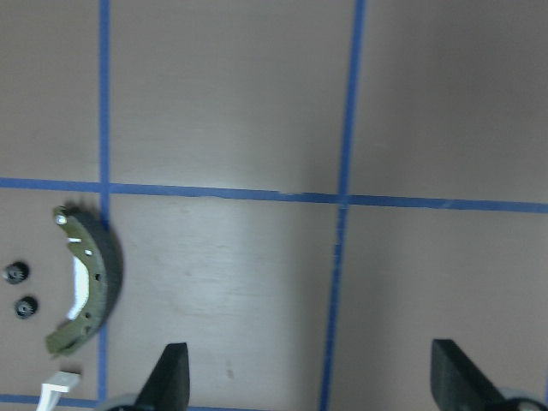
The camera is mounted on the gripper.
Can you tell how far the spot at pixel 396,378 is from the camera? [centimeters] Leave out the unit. 42.5
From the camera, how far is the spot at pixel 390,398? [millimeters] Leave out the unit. 429
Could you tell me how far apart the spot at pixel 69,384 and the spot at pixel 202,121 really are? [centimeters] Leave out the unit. 30.7
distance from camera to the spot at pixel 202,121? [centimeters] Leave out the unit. 39.1
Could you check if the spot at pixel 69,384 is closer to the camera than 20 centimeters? no
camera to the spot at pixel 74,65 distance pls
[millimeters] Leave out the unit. 385
